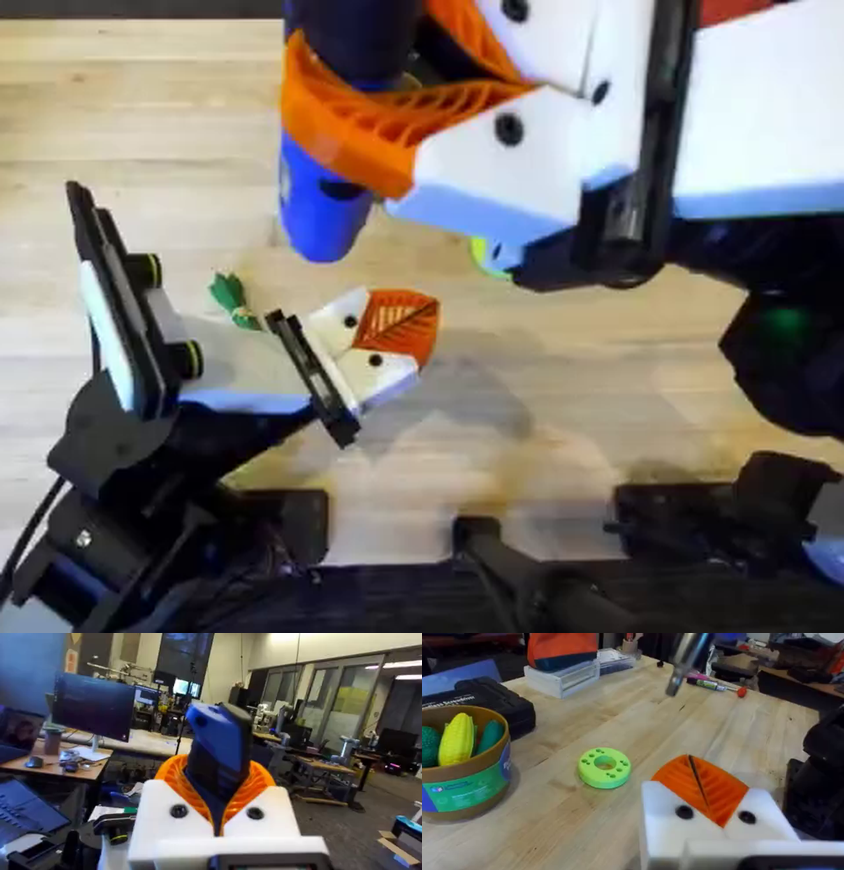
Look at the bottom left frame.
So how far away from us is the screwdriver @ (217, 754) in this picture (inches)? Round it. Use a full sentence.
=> The range from the camera to the screwdriver @ (217, 754) is 7 in.
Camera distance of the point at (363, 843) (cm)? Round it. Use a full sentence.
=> The point at (363, 843) appears at a camera distance of 321 cm.
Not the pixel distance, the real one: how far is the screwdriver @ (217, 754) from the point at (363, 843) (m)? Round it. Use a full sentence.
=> From the screwdriver @ (217, 754) to the point at (363, 843) it is 3.85 m.
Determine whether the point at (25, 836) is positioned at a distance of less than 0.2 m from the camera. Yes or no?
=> no
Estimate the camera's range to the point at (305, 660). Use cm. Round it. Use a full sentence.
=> The point at (305, 660) lies at roughly 603 cm from the camera.
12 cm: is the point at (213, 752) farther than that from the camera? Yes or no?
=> yes
